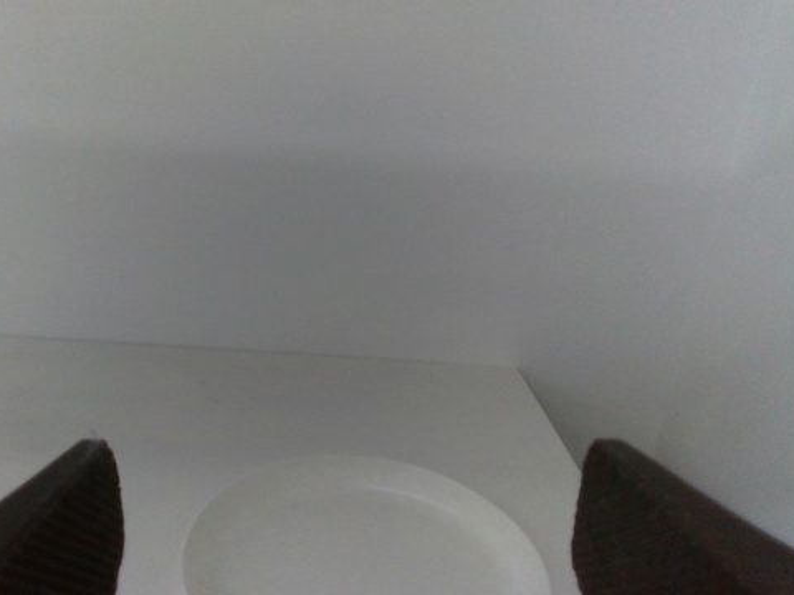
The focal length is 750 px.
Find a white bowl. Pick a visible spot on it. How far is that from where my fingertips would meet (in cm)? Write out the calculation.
Where the fingertips would meet: pixel (353, 495), depth ≈ 11.9 cm
White bowl: pixel (364, 533), depth ≈ 43.1 cm
Forward = object depth - fingertip depth = 43.1 - 11.9 = 31.2 cm
Right of the fingertips ≈ 2.4 cm
Down from the fingertips ≈ 10.5 cm
Total distance = √(forward² + right² + down²) = √(31.2² + 2.4² + 10.5²) = 33.0 cm
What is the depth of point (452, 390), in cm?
63.0
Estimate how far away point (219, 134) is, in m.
0.613
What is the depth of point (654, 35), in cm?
58.8
